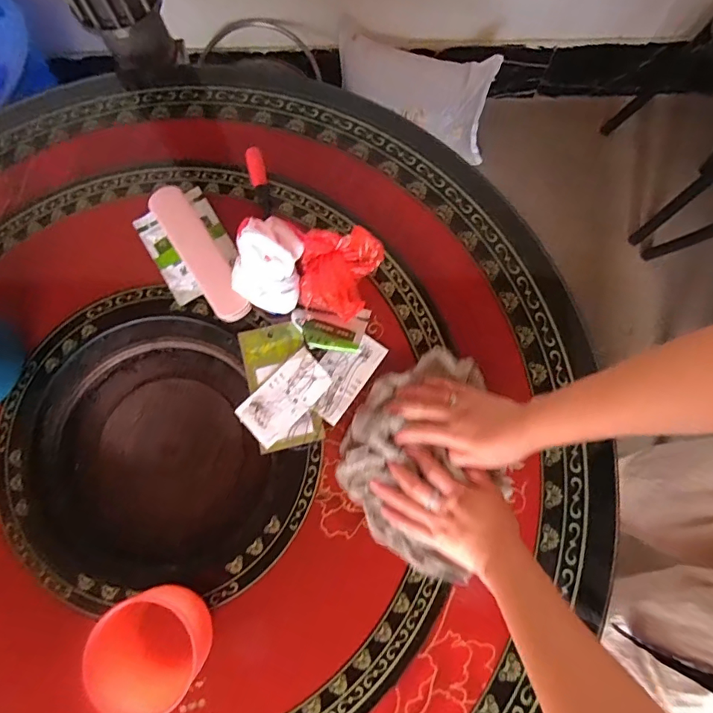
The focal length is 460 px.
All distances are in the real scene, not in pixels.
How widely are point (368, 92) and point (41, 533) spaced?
1.220 meters

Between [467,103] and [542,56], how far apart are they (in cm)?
26.6

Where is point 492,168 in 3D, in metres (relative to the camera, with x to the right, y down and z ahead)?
(0.467, -0.646, 1.588)

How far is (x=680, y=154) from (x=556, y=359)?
1265mm

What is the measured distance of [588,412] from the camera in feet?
1.425

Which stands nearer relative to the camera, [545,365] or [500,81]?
[545,365]

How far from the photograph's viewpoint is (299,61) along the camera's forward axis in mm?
1226

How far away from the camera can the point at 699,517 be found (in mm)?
605

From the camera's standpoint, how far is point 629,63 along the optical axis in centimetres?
123.5

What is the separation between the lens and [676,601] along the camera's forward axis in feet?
1.678

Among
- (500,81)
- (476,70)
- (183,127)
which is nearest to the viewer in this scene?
(183,127)

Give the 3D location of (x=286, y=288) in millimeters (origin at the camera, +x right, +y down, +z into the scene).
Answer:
(-84, -82, 556)

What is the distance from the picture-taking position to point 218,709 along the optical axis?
1.660 feet

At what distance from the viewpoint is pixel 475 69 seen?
3.738 feet

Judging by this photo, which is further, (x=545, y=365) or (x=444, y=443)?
(x=545, y=365)

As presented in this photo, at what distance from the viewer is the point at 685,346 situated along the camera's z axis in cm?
37.2

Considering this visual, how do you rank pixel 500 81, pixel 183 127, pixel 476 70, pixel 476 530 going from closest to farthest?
pixel 476 530 → pixel 183 127 → pixel 476 70 → pixel 500 81

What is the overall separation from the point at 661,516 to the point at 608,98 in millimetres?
1232

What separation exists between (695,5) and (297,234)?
1.325 metres

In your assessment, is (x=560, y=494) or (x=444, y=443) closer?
(x=444, y=443)

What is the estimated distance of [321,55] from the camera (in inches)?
47.82

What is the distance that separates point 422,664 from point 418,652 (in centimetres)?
1.3

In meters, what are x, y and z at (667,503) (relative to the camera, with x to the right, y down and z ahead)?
(0.447, 0.212, 0.667)
